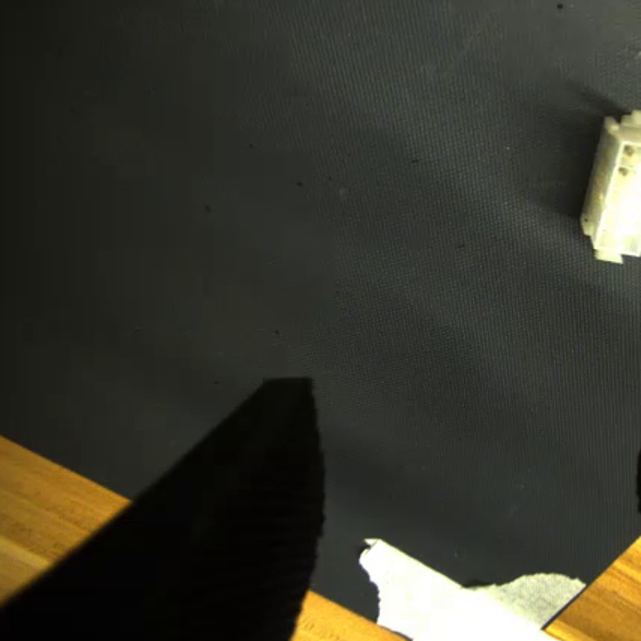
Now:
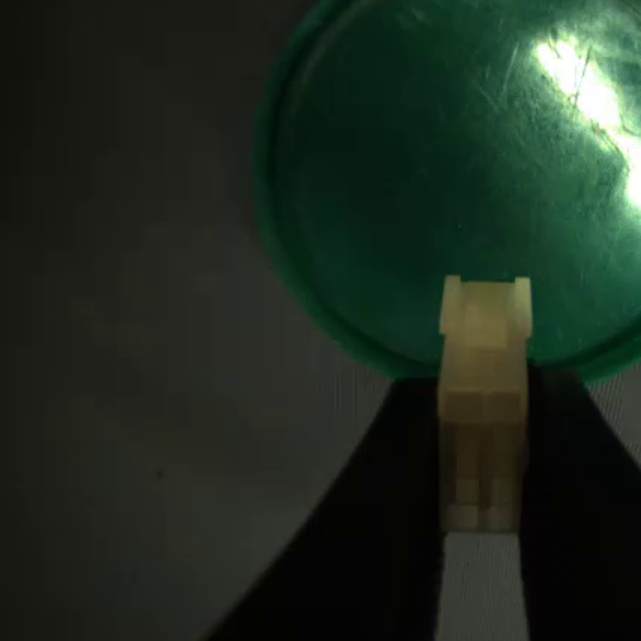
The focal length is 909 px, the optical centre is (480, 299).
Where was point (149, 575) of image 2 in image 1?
out of view
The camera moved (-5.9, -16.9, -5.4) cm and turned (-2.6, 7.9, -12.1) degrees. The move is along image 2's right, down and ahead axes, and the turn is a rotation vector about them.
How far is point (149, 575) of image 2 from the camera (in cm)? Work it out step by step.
Same point in image 1: out of view, so can't triangulate
Depth ≈ 22.7 cm
